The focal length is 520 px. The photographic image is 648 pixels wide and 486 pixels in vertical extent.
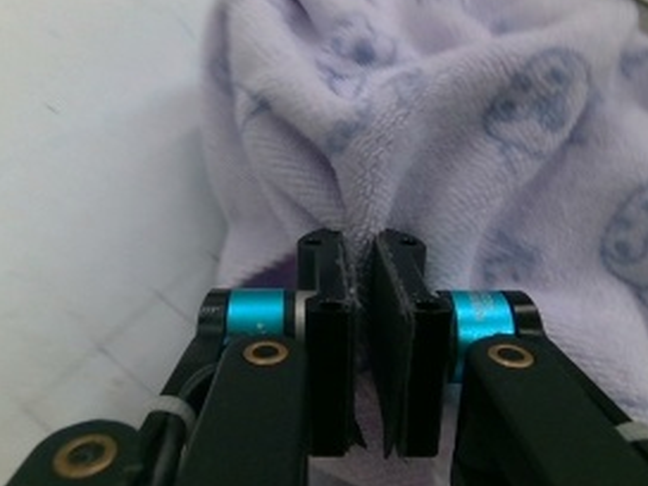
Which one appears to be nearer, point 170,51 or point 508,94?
point 508,94

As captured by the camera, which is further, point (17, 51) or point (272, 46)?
point (17, 51)

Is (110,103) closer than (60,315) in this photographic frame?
No

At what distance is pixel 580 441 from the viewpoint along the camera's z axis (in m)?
0.057

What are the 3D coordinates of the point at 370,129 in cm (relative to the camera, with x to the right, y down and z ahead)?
(0.9, -2.3, 10.4)

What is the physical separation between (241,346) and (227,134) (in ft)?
0.273

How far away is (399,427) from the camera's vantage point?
0.083 m

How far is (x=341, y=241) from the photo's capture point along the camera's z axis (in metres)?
0.103

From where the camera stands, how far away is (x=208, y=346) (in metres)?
0.079

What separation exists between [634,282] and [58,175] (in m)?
0.148

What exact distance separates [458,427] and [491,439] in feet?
0.038

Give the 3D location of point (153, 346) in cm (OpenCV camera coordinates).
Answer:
(-4.1, 2.5, 12.4)

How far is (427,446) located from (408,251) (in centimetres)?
3.4

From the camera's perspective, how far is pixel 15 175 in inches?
5.59

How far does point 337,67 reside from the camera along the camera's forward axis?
129mm

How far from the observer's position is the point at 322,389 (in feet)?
0.265

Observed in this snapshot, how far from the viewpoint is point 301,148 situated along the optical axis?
0.377 feet

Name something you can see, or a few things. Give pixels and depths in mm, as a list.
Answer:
- towel (537,141): 116 mm
